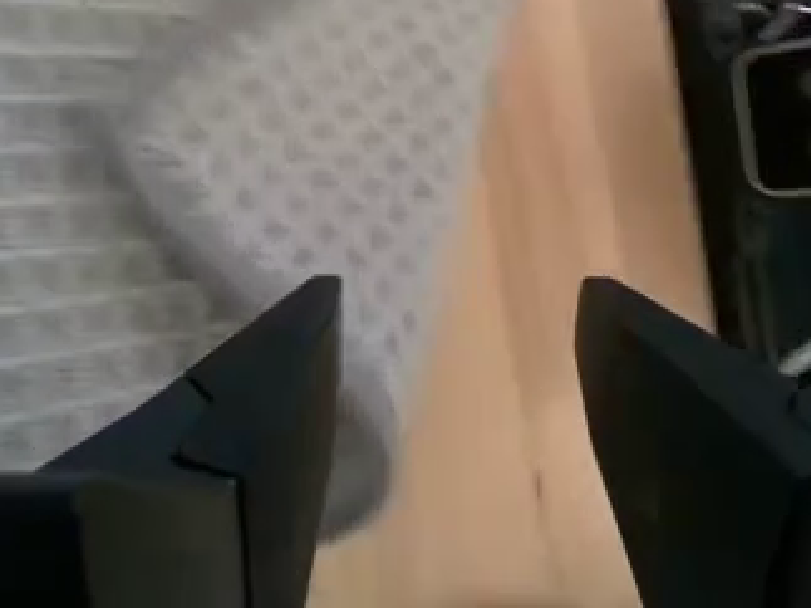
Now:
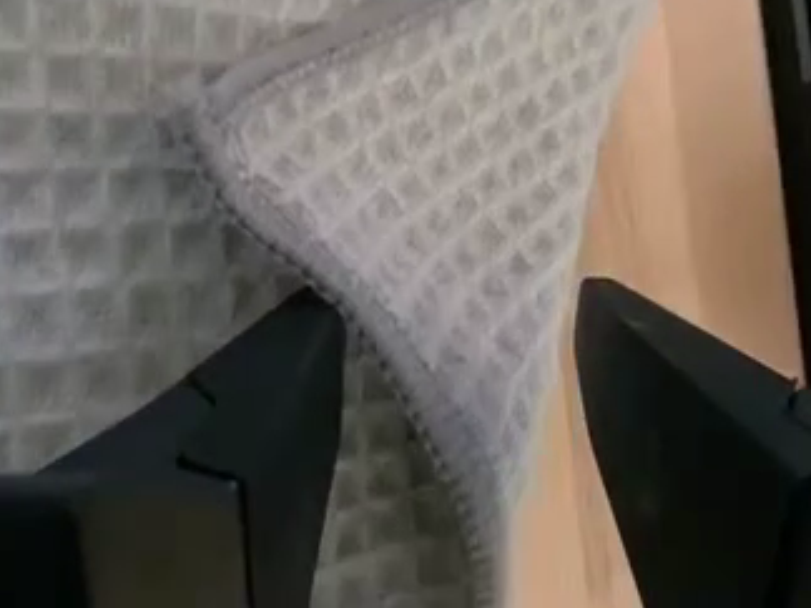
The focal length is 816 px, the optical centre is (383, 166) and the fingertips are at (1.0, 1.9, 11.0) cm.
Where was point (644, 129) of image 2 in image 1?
[553, 44]
